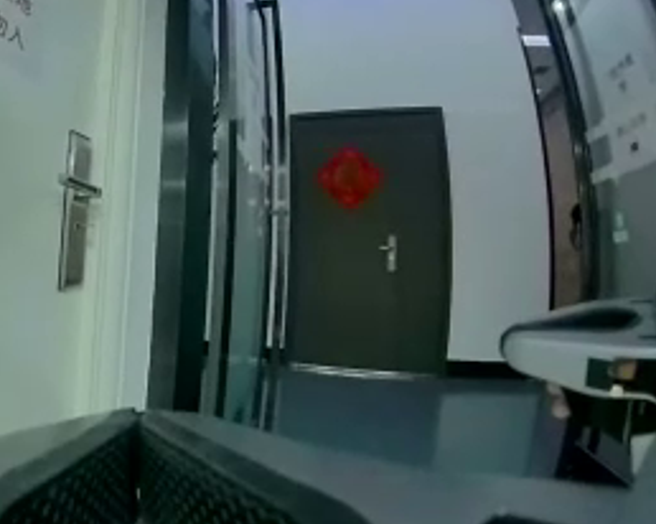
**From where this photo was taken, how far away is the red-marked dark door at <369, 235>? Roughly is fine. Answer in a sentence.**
Its depth is about 12 feet.

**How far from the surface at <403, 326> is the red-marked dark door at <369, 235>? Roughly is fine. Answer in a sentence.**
It comes to 3 feet.

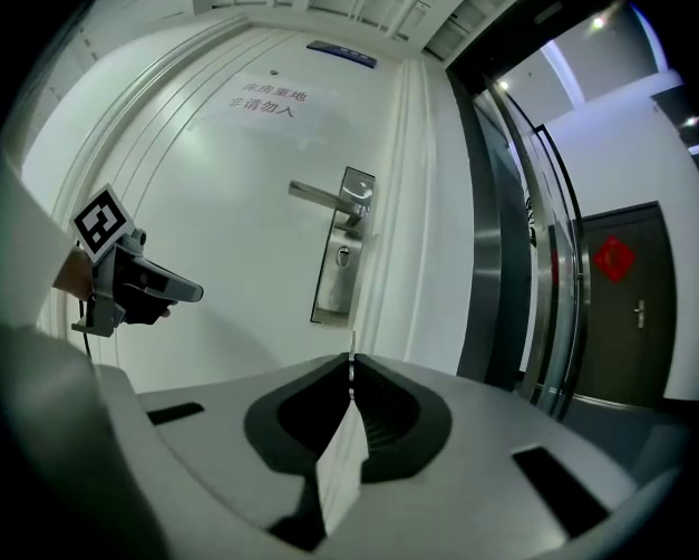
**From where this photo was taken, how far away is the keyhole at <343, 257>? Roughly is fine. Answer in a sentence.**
Its depth is about 1 foot.

